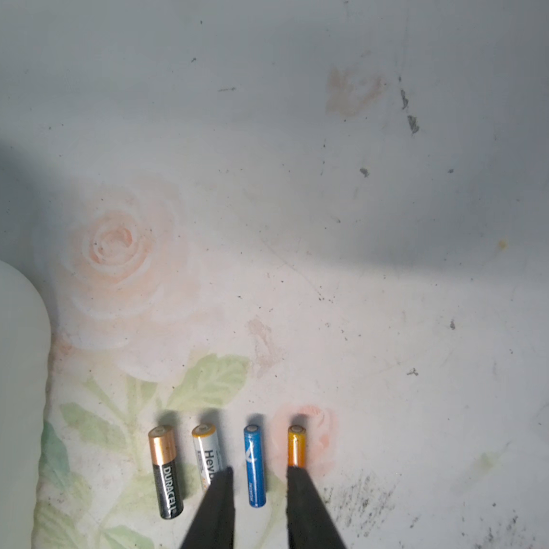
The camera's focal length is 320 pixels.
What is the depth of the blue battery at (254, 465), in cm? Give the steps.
Actual span ~ 4.7 cm
Opposite edges: (252, 424), (258, 507)
Span in pixels = sqrt((258 - 252)**2 + (507 - 424)**2) = 83 px
Depth = focal length * actual span / span in pixels = 320 * 4.7 / 83 = 18.1 cm
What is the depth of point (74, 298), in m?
0.192
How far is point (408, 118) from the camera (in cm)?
17.0
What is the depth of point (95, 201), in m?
0.186
